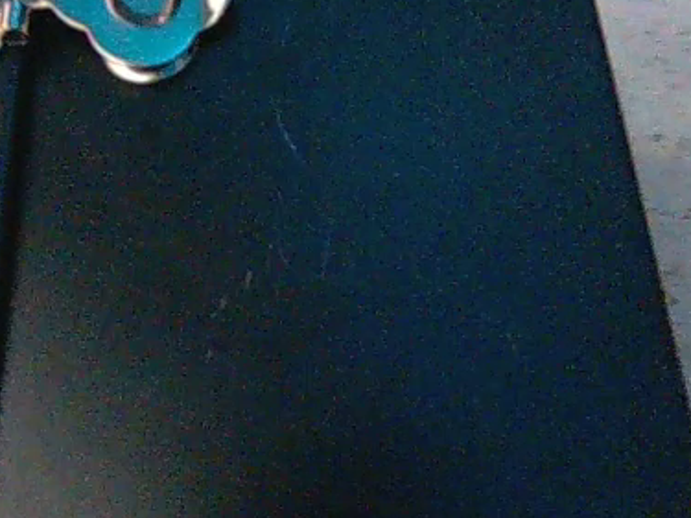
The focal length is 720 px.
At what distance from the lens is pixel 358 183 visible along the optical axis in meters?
0.083

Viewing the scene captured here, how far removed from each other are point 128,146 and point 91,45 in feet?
0.048

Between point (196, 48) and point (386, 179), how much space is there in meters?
0.028

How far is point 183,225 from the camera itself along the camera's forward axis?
8.1 cm

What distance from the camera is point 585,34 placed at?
0.307 feet

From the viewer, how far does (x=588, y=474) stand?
75mm

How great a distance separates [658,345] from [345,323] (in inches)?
1.31

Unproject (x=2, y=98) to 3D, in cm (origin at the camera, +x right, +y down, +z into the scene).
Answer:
(-4.1, -1.9, 8.2)

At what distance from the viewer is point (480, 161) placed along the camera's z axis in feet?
0.281

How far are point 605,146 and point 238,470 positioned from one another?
0.056 m

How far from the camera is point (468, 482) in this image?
75mm

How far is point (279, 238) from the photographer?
3.19 inches

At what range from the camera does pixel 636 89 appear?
247mm

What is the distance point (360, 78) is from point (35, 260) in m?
0.044

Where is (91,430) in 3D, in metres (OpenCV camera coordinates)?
(-0.027, 0.018, 0.074)

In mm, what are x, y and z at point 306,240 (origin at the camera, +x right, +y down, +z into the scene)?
(-4, -2, 81)

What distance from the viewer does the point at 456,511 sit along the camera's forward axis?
7.4cm
